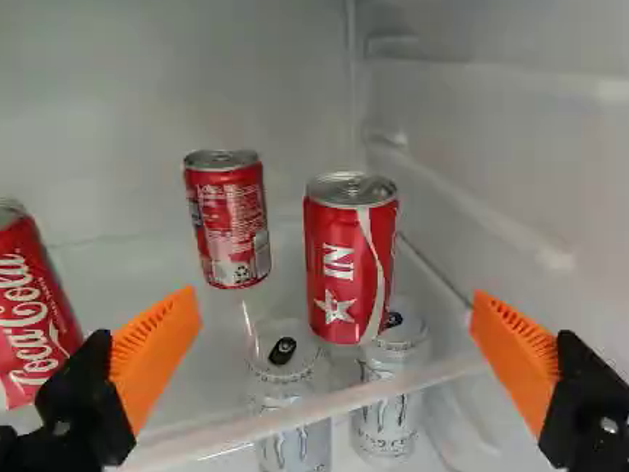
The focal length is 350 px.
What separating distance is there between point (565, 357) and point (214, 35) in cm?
36.6

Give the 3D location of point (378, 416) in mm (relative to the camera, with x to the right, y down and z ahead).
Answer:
(55, 152, 293)

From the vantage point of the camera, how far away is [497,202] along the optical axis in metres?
0.212

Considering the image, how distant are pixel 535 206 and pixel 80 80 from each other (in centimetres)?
38.0

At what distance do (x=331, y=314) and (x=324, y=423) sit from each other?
11.3 cm

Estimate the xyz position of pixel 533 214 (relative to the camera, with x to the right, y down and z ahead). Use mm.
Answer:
(125, -12, 187)

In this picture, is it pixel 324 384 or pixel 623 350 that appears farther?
pixel 324 384

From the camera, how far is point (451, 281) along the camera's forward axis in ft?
0.903

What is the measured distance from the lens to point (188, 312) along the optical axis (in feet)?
0.567

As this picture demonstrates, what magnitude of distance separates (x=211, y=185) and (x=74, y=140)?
0.614ft

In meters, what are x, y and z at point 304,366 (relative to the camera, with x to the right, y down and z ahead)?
(-0.006, 0.090, 0.243)

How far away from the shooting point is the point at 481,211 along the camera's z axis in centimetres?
22.7

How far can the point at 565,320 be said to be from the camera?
0.585 ft

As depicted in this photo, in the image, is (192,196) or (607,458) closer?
(607,458)

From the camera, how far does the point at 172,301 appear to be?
166mm

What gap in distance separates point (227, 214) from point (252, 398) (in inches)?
5.03

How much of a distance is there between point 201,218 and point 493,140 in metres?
0.207

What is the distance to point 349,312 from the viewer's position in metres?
0.217

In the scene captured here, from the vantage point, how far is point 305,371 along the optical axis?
0.240 metres

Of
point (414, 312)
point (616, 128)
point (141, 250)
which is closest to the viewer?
point (616, 128)

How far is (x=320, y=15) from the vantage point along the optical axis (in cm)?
34.3

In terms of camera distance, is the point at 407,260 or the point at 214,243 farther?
the point at 407,260

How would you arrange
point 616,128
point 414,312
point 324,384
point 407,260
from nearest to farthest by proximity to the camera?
point 616,128
point 324,384
point 414,312
point 407,260
